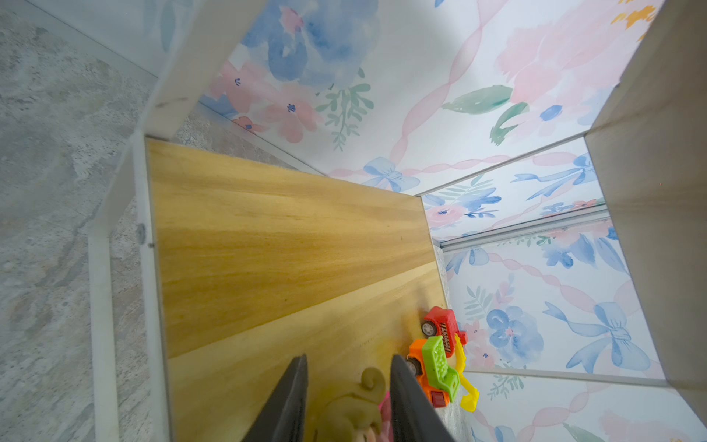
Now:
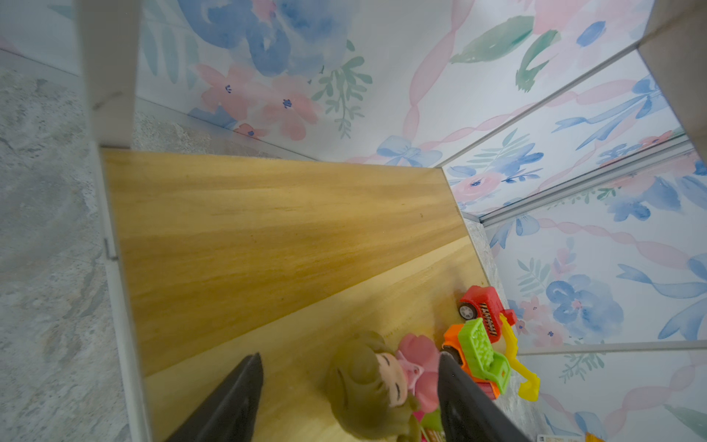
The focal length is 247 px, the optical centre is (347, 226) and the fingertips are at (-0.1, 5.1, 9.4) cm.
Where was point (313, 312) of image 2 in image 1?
[309, 315]
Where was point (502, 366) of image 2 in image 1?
[453, 379]
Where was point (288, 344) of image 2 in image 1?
[286, 341]
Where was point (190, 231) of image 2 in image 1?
[221, 228]
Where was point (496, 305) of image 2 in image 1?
[453, 326]
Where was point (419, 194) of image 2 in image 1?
[401, 218]
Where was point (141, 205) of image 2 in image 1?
[177, 197]
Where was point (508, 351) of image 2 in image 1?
[457, 367]
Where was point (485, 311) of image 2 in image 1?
[443, 330]
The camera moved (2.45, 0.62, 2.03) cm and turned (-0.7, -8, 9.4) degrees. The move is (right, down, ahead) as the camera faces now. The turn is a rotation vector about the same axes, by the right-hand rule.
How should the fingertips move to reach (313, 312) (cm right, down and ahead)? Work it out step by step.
Match in image 1: (309, 315)
Lens distortion: small
Without the rotation = (309, 315) rotated by (0.7, 8, -9.4) degrees = (358, 313)
Shift in x = 358 - 313 = 45 px
Pixels from centre = 358 - 347 = 11 px
Depth = (focal length · move right - pixels from centre · move ahead) / shift = (247 · 2.45 - 11 · 2.03) / 45 = (605.15 - 22.33) / 45 = 582.82 / 45 = 13.0 cm
Right of the camera ≈ -1.8 cm
Down from the camera ≈ 4.3 cm
Offset = (right, down, depth) - fingertips = (-1.8, 4.3, 13.0) - (-0.1, 5.1, 9.4) = (-1.7, -0.8, 3.6) cm
If I closed now, would that point be between the fingertips? no
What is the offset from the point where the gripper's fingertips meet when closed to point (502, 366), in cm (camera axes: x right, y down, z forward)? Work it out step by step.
Match in image 1: (453, 379)
Lens distortion: small, but non-square pixels can throw off triangulation
Depth ≈ 16.5 cm
Right of the camera ≈ 10.4 cm
Down from the camera ≈ 8.7 cm
Offset = (right, down, depth) - fingertips = (10.4, 8.7, 16.5) - (-0.1, 5.1, 9.4) = (10.5, 3.6, 7.1) cm
If I closed now, would that point be between the fingertips? no
